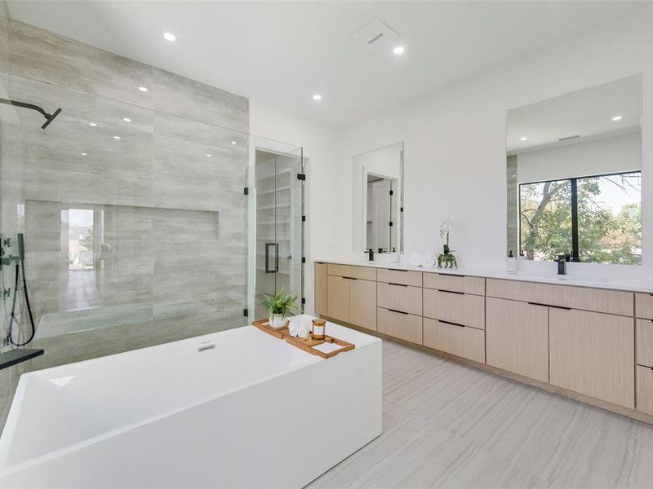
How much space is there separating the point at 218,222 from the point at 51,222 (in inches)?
50.0

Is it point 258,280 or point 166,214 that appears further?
point 258,280

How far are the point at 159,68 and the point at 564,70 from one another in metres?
3.66

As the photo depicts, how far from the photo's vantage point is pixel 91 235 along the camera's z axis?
2.30 metres

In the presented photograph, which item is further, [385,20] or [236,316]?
[236,316]

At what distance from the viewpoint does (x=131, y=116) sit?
246 cm

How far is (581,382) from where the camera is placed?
2.18 meters

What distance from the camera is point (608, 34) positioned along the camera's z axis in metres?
2.40

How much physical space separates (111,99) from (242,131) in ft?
4.41

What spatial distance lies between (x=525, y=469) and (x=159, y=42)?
392 centimetres

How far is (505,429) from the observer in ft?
6.33

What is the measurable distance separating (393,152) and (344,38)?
163 cm

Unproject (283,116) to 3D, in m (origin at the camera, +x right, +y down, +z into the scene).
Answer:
(-0.57, -1.66, 3.88)

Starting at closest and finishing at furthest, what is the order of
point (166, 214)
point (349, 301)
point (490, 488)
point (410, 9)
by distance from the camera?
point (490, 488)
point (410, 9)
point (166, 214)
point (349, 301)

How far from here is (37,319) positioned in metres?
2.11

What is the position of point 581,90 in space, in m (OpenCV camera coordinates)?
(2.09, -1.26, 2.54)

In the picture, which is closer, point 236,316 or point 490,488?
point 490,488

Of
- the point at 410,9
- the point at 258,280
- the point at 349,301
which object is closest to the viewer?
the point at 410,9

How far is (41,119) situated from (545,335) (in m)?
4.03

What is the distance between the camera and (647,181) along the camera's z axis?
225 centimetres

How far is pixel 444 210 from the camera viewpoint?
11.1ft

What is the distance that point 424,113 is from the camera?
3.57 meters

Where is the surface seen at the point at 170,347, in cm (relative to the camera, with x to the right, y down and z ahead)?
(-97, 64, 182)
